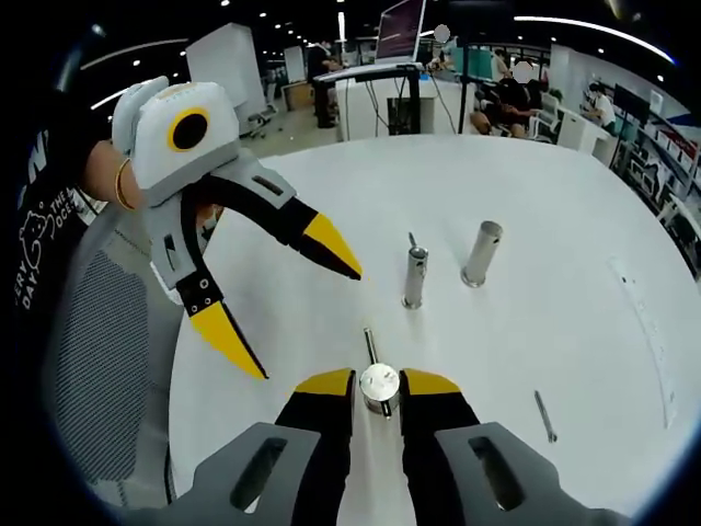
How far is the point at (498, 226) from me, looking through this camera? Round it. Reply in plain English. Approximately 6 inches.
How far does the point at (246, 189) lie from the point of view of this shot? Round it. Reply in plain English. Around 5 inches.
Need to know if the point at (237, 379) is further from the camera than the point at (457, 218). No.
Does the gap between the lens and the point at (314, 230) exceed 10 inches? No.
Distance of the point at (380, 286) from camera < 13 inches? Yes.
Estimate the true distance between the point at (498, 226) and the point at (237, 379). Round it. Reply in plain English. Estimated: 10 inches.
Depth to the point at (398, 296), please. Round it. Reply in plain English. Maybe 8 inches.
